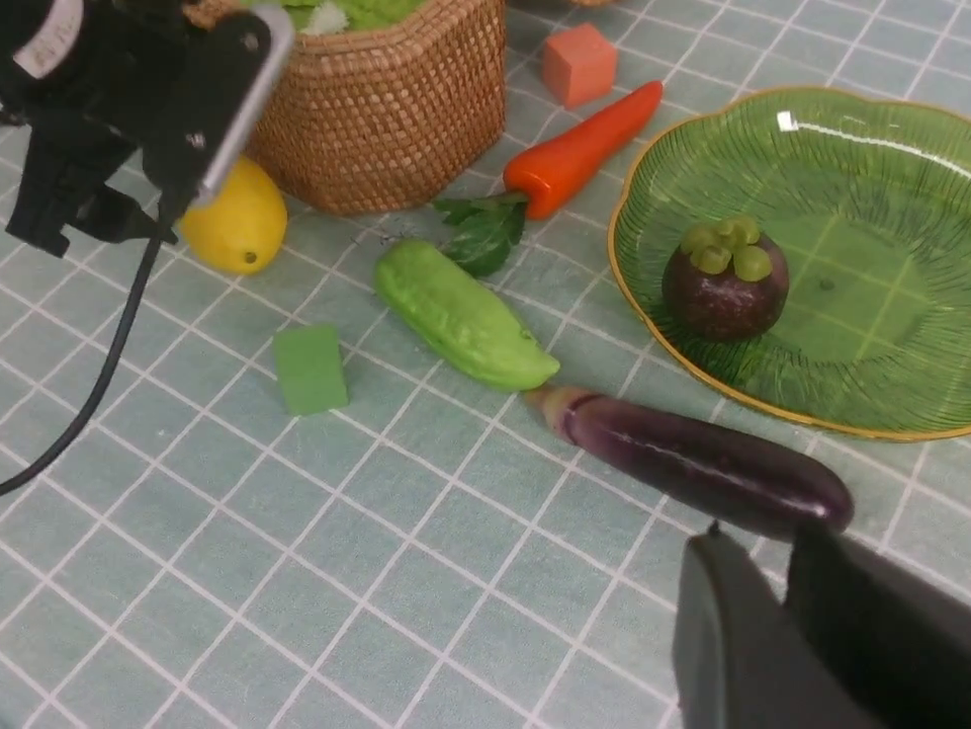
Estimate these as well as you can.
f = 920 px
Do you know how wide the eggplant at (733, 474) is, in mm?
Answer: 39
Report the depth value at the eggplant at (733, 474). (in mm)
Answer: 431
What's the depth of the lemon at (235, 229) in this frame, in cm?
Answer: 53.4
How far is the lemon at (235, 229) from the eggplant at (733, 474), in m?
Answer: 0.303
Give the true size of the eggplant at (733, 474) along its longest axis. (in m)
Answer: 0.164
